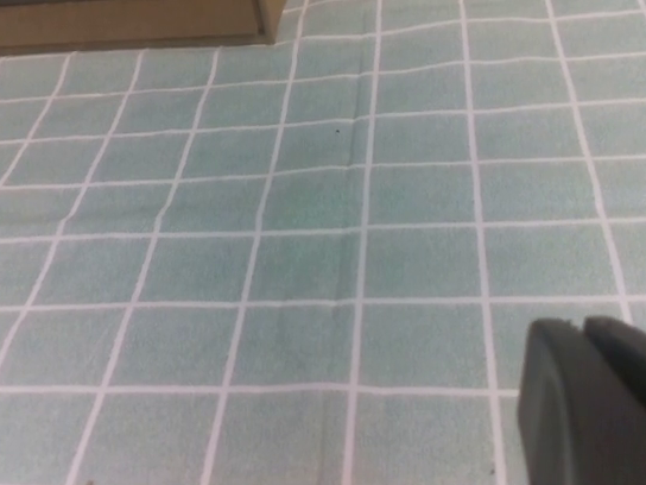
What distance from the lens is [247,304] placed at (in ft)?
0.942

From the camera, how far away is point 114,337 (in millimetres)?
286

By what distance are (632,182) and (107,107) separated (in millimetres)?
275

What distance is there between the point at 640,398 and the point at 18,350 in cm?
26.6

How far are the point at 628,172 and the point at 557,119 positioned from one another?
0.046 meters

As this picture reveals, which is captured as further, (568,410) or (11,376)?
(11,376)

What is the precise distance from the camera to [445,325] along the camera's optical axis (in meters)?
0.266

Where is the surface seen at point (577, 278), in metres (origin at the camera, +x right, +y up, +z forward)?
(0.095, -0.013, 0.272)

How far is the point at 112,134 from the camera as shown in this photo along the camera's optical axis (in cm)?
38.5

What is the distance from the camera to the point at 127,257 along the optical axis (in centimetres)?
31.6

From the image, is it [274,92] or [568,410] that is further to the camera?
[274,92]

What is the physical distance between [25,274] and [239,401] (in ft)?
0.420

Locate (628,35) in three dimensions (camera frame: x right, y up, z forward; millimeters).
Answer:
(157, 107, 375)

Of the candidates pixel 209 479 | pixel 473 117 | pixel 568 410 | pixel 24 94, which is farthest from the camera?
pixel 24 94

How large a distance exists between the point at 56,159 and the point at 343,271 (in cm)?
18.1

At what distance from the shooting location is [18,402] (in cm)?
27.0

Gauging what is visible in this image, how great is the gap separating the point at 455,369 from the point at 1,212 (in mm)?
235

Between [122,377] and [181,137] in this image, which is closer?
[122,377]

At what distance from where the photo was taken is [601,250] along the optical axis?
0.280 m

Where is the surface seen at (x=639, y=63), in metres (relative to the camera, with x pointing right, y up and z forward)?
(0.154, 0.087, 0.357)

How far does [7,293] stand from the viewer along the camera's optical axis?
0.312m

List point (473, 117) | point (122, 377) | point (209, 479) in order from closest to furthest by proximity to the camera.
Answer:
point (209, 479), point (122, 377), point (473, 117)

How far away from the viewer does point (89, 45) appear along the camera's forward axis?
0.449 meters
